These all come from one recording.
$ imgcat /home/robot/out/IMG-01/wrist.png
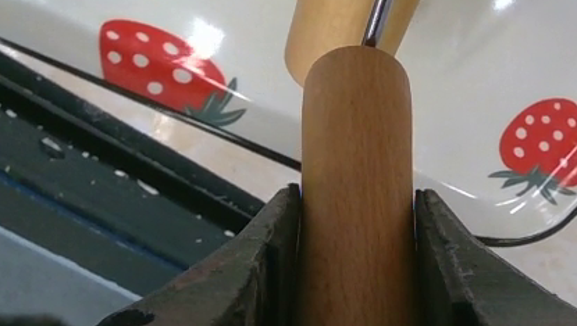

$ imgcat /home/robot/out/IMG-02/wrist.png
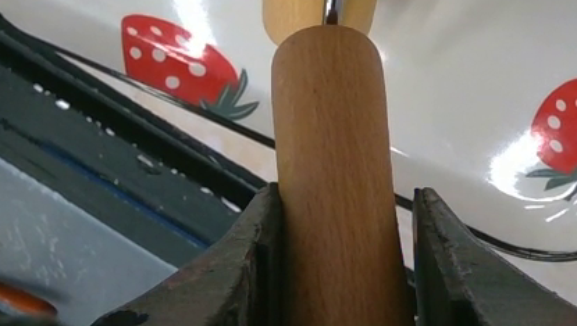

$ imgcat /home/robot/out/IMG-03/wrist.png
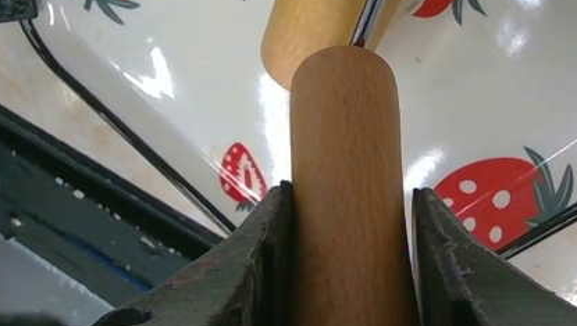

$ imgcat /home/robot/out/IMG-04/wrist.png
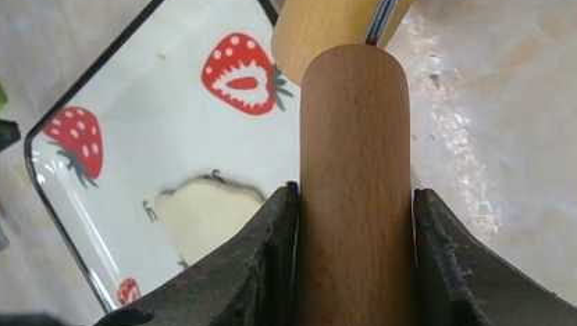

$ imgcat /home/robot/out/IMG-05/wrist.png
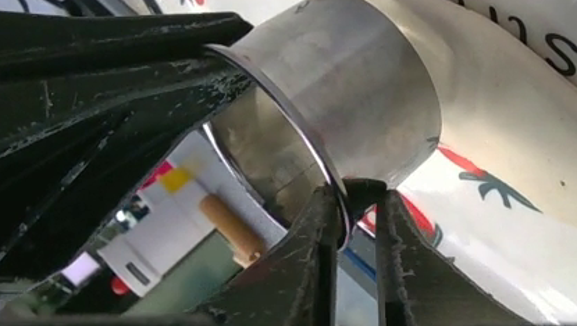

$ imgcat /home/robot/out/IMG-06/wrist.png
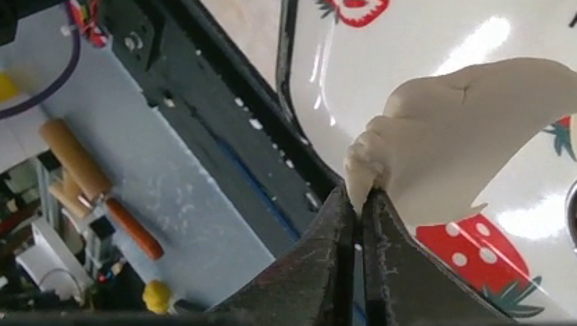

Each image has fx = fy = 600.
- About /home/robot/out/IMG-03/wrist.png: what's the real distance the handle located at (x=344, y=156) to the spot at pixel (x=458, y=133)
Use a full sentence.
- In the real scene, the handle located at (x=344, y=156) and the spot at pixel (x=458, y=133) are separated by 4.6 inches, point to point.
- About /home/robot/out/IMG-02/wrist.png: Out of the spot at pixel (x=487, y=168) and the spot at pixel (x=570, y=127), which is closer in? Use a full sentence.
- In the comparison between the spot at pixel (x=487, y=168) and the spot at pixel (x=570, y=127), the closer to the camera is the spot at pixel (x=570, y=127).
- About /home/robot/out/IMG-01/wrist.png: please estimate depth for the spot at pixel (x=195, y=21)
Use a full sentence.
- From the lens, the spot at pixel (x=195, y=21) is about 11.6 inches away.
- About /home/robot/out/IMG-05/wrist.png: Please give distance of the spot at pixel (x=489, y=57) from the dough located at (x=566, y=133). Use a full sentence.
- The estimated distance from the dough located at (x=566, y=133) to the spot at pixel (x=489, y=57) is 0.9 inches.
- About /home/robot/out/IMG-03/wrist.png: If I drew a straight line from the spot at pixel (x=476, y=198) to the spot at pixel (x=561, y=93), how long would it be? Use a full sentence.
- The straight-line distance between the spot at pixel (x=476, y=198) and the spot at pixel (x=561, y=93) is 2.5 inches.
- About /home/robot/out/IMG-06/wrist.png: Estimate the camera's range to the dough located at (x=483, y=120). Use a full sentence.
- Relative to the camera, the dough located at (x=483, y=120) sits at a depth of 5.8 inches.
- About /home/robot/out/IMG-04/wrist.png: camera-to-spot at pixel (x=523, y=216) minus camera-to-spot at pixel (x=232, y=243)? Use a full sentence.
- The offset in depth of the spot at pixel (x=523, y=216) relative to the spot at pixel (x=232, y=243) is 5.6 inches.
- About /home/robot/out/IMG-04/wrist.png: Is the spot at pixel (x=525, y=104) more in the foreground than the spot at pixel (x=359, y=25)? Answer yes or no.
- No
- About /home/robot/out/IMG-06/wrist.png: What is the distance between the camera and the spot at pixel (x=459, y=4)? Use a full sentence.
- In camera coordinates, the spot at pixel (x=459, y=4) has a depth of 8.9 inches.
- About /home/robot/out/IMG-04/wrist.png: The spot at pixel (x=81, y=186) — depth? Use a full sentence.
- From the lens, the spot at pixel (x=81, y=186) is about 20.8 inches away.
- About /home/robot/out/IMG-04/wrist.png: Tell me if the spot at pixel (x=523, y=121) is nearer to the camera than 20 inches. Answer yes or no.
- Yes
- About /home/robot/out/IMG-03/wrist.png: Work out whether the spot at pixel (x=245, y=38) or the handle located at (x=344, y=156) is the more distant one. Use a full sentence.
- Comparing the spot at pixel (x=245, y=38) with the handle located at (x=344, y=156), the object at greater depth is the spot at pixel (x=245, y=38).
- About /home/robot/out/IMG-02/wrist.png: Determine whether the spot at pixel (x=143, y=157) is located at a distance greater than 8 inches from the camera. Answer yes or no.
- Yes
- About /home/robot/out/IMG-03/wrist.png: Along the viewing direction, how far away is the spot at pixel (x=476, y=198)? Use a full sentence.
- The distance from the camera to the spot at pixel (x=476, y=198) is 9.8 inches.
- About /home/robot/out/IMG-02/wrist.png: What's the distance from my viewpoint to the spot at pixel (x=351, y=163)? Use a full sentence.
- From where the picture was taken, the spot at pixel (x=351, y=163) is about 5.1 inches away.
